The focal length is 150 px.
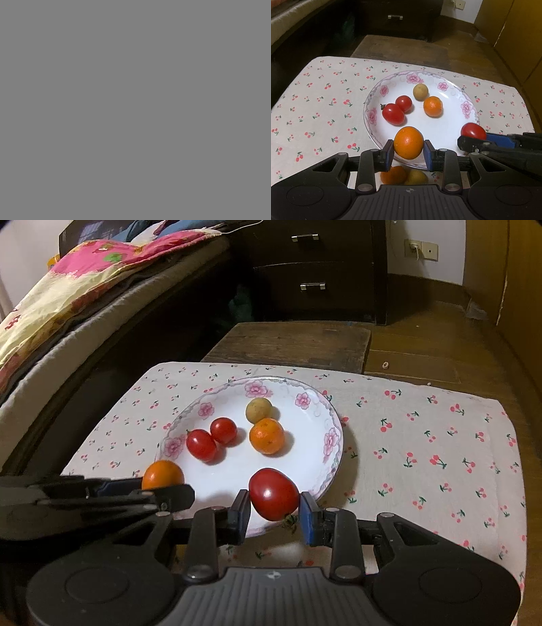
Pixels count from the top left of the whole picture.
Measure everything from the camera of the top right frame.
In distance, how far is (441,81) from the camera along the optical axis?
0.928 ft

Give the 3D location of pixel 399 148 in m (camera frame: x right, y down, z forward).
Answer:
(-0.007, 0.037, 0.142)

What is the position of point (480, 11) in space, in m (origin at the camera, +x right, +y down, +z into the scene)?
(0.664, -0.885, 0.992)

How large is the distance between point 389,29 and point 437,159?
0.97m

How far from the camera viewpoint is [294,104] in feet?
0.77

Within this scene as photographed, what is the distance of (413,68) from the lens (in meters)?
0.33

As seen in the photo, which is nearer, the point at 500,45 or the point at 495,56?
the point at 500,45

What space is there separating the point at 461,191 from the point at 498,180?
2.2 centimetres

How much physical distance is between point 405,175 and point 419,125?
9.2 cm

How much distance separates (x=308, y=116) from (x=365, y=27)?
855 millimetres

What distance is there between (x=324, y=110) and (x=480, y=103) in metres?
0.32

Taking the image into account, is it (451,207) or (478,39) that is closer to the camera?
(451,207)

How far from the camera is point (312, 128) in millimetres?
215

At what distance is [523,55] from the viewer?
0.62m

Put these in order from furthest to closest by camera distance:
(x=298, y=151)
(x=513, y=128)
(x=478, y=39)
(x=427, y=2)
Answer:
(x=478, y=39) → (x=427, y=2) → (x=513, y=128) → (x=298, y=151)

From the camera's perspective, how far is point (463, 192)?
0.06 m

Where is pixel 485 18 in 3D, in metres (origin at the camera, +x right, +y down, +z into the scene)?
(0.664, -0.777, 0.955)

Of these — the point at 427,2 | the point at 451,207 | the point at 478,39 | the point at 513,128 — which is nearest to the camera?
the point at 451,207

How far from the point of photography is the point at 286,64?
29.7cm

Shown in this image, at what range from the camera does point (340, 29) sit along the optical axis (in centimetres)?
66.3

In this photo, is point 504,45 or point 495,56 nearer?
point 504,45

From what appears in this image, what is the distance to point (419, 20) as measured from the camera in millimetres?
833

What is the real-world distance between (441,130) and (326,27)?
624 mm
